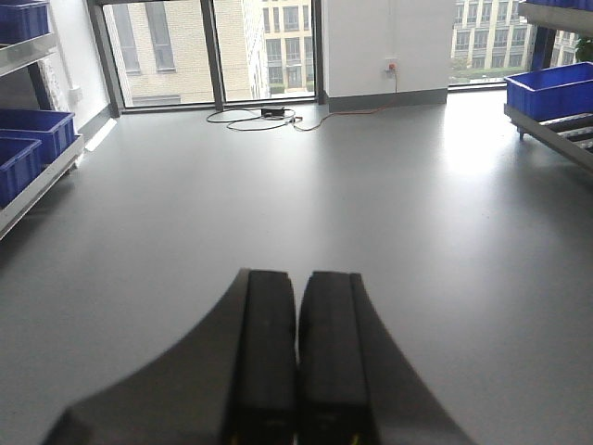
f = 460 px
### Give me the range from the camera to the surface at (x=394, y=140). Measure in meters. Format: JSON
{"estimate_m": 2.74}

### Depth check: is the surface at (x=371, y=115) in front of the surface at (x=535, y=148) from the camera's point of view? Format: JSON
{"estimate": false}

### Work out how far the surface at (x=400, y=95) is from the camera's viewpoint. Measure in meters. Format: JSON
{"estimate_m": 3.33}

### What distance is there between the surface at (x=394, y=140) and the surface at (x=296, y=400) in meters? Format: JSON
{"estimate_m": 2.76}

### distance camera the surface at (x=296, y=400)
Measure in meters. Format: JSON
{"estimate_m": 0.09}

